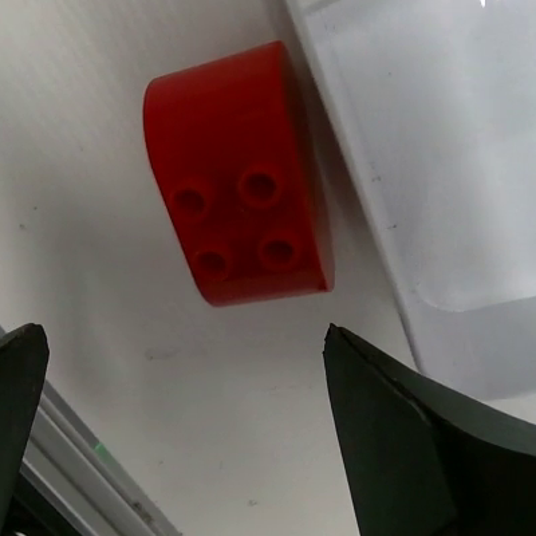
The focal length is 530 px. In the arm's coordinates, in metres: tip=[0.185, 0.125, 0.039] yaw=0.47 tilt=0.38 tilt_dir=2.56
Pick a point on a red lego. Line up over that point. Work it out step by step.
Red lego: pixel (228, 144)
Going straight down, the gripper lands at: (207, 278)
Gap right in the image ≈ 0.012 m
Gap up in the image ≈ 0.058 m
Image right, in the arm's axes = (cos(yaw), sin(yaw)) = (cos(0.47), sin(0.47)) = (0.892, 0.453)
Image up, in the arm's axes = (-sin(yaw), cos(yaw)) = (-0.453, 0.892)
Move = gap right * image right + gap up * image up = 0.012 * (0.892, 0.453) + 0.058 * (-0.453, 0.892) = (-0.016, 0.057) m
New position = tip + move = (0.185, 0.125) + (-0.016, 0.057) = (0.169, 0.182) m
Length of the move = sqrt((-0.016)^2 + 0.057^2) = 0.059 m
Lined up before the move (within 0.02 m)? 0.059 >= 0.02, so no
